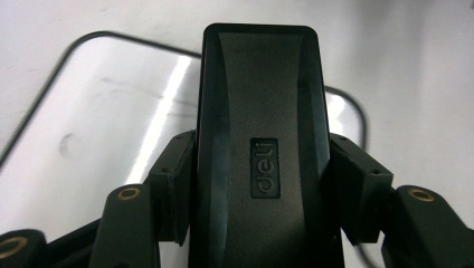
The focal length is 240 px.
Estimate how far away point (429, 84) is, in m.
0.136
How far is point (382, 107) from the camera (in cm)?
13.0
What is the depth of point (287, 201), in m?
0.074
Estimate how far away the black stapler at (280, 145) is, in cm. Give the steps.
Physical size ~ 4.3 cm
Opposite edges: (197, 145), (329, 145)
Size in the image = 329 - 197 = 132 px
Depth = focal length * physical size / size in the image = 240 * 4.3 / 132 = 7.8 cm
